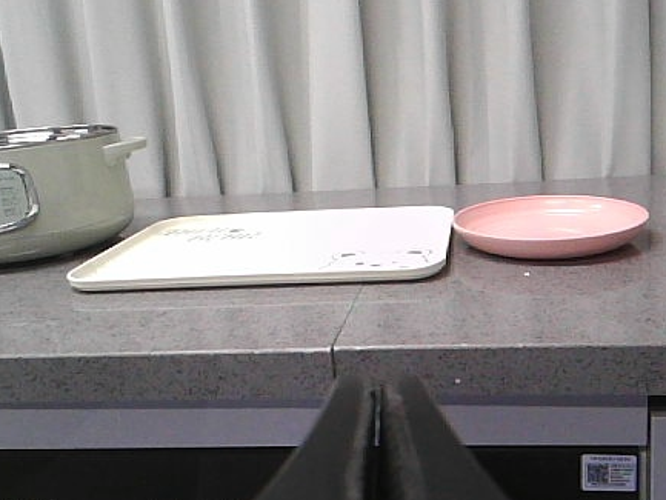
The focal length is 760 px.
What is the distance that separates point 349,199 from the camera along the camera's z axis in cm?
112.9

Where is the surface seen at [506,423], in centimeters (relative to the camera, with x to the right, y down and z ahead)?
(13.3, 13.3, 57.7)

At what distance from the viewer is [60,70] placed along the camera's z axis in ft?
4.139

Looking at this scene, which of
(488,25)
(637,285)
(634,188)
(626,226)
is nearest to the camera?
(637,285)

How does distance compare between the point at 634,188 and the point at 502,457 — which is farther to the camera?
the point at 634,188

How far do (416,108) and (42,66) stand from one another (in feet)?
1.975

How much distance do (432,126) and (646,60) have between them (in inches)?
12.59

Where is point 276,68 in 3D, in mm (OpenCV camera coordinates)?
(-88, -281, 1181)

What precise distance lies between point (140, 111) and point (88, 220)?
0.396 m

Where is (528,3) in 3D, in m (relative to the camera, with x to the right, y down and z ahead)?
(0.278, -0.352, 1.072)

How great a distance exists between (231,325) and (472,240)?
0.855 ft

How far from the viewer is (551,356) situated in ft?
1.771

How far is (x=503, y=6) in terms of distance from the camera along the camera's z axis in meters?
1.084

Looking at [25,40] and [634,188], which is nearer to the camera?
[634,188]

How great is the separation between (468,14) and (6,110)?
2.530ft

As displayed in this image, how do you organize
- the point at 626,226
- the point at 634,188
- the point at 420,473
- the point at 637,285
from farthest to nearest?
1. the point at 634,188
2. the point at 626,226
3. the point at 637,285
4. the point at 420,473

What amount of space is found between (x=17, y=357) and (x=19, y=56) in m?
0.779

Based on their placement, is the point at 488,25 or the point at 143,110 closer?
the point at 488,25

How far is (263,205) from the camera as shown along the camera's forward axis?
113.3 cm

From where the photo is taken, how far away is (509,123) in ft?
3.698

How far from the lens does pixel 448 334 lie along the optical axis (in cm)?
57.7

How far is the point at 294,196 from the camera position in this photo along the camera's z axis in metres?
1.184

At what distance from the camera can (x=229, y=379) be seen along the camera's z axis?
591mm
